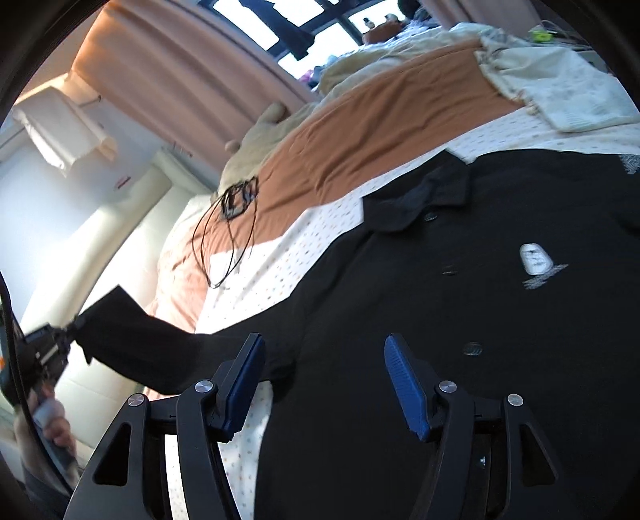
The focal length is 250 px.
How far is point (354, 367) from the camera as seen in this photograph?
0.252 m

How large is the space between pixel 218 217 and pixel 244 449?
0.692 metres

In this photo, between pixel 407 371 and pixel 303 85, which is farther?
pixel 303 85

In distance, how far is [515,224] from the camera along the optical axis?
21.4 cm

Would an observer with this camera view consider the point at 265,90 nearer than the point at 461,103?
No

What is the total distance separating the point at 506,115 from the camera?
12.46 inches

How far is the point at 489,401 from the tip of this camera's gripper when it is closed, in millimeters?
87

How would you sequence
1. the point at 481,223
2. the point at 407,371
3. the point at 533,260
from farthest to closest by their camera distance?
the point at 481,223, the point at 533,260, the point at 407,371

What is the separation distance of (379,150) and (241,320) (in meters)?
0.481

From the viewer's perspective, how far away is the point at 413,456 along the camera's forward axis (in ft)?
0.509

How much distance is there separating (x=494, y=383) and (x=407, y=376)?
0.137 meters

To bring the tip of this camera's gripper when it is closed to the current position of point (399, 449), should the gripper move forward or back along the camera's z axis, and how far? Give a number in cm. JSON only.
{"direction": "forward", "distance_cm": 3.8}

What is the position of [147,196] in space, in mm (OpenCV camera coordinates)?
(-1027, -452, 1108)

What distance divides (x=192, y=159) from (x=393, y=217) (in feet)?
5.033

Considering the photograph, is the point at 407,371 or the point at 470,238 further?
the point at 470,238

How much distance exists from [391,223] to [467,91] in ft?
1.531

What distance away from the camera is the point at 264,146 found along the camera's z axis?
88.2cm

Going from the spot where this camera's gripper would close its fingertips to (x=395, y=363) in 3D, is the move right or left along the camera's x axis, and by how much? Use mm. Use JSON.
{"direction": "right", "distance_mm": 30}

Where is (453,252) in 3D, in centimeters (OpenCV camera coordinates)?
(15.0, -2.6, 25.6)

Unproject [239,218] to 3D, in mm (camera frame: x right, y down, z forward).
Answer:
(-240, -159, 662)

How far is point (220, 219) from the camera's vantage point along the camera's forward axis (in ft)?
2.430

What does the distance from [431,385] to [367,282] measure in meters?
0.241

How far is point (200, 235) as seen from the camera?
2.504 ft

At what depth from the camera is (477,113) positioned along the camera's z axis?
1.241 ft

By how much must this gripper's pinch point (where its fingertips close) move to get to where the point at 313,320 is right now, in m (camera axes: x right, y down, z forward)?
(-0.016, 0.026, 0.204)

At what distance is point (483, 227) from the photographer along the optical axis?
0.800 feet

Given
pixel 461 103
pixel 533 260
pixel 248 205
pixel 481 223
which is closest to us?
pixel 533 260
